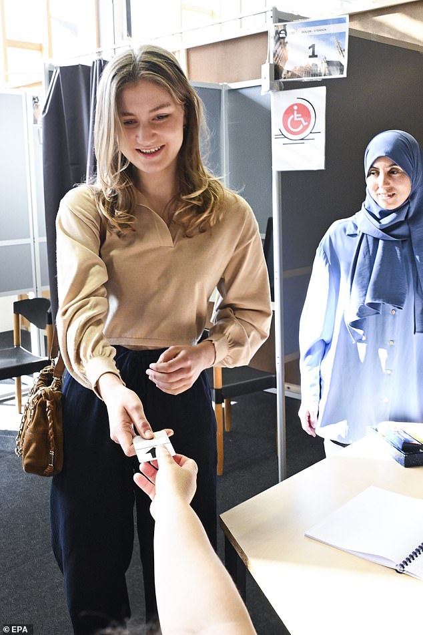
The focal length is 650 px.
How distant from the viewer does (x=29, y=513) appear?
119 inches

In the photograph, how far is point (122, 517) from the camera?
4.73ft

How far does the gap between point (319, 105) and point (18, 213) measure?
2830mm

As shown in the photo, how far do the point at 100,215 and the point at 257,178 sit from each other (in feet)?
8.38

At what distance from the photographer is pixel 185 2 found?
7090 millimetres

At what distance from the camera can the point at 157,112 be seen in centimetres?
138

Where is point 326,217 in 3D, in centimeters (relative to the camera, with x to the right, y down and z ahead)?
(44, -38, 246)

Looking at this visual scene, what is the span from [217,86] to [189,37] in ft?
9.51

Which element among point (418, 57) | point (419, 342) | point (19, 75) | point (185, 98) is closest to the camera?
point (185, 98)

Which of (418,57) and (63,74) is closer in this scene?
(418,57)

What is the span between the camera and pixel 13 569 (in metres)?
2.55

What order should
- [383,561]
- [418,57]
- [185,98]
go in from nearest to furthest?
1. [383,561]
2. [185,98]
3. [418,57]

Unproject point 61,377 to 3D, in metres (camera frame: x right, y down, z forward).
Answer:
(-0.37, 0.15, 1.59)

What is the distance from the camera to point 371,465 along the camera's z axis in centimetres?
165

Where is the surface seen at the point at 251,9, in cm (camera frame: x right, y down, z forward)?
(37, -282, 592)

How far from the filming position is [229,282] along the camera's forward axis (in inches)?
62.9

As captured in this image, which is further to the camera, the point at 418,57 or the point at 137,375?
the point at 418,57

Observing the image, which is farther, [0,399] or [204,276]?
[0,399]

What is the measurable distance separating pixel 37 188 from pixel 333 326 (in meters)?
3.05

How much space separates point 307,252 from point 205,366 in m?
1.16

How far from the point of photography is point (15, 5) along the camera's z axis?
22.0ft

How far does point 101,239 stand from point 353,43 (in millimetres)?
1289

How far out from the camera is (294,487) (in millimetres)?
1555
